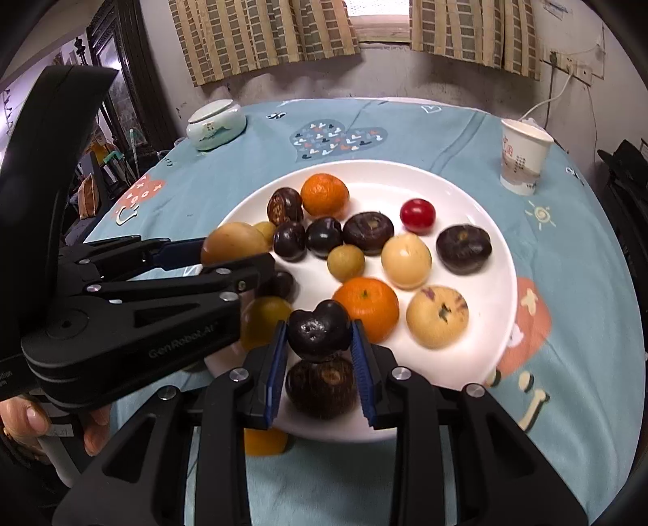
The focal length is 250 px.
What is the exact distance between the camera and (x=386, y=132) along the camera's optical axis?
35.8 centimetres

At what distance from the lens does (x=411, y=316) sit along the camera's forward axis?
0.147 m

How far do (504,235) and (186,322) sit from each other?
0.258 m

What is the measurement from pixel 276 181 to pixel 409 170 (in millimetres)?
141

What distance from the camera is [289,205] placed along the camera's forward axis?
21.9 centimetres

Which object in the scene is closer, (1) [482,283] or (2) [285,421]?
(2) [285,421]

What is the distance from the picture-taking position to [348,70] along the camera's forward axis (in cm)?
78.4

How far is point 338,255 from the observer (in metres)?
0.186

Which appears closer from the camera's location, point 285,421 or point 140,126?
point 285,421

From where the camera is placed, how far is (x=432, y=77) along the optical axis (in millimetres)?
682

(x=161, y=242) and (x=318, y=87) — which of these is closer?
(x=161, y=242)

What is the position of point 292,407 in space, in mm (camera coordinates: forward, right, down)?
(127, -16, 83)

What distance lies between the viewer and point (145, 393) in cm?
16.2

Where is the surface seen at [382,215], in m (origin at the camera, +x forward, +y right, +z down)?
(0.207, 0.053, -0.042)

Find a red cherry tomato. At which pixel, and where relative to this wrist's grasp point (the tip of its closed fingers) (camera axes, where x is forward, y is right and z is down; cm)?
[417, 215], offset (7.1, 8.2, -7.8)

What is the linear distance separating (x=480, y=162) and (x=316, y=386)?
349mm

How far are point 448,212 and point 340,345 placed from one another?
0.561ft

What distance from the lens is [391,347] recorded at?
0.521ft

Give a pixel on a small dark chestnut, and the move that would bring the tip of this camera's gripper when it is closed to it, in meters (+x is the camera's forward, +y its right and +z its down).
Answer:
(318, 330), offset (-0.022, -0.002, -0.007)
